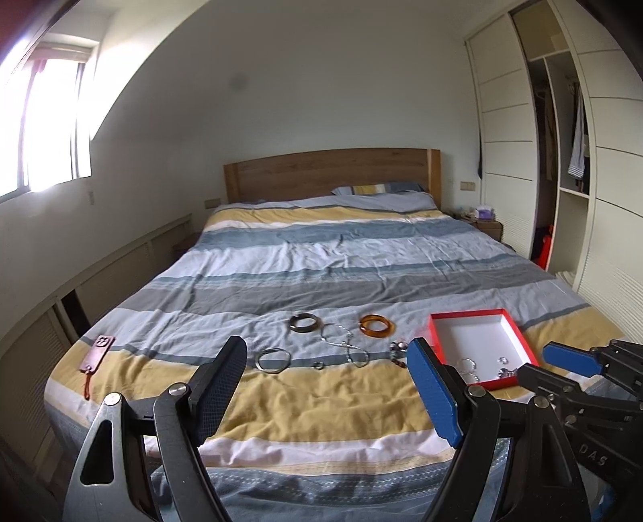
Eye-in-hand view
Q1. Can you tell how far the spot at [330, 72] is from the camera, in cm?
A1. about 158.8 centimetres

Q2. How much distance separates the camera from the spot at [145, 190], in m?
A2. about 1.387 metres

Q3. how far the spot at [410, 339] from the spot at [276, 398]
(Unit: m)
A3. about 0.300 metres

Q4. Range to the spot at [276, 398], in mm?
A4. about 379 millimetres

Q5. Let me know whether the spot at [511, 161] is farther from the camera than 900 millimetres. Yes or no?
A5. yes

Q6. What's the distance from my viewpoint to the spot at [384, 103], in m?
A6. about 1.690 metres

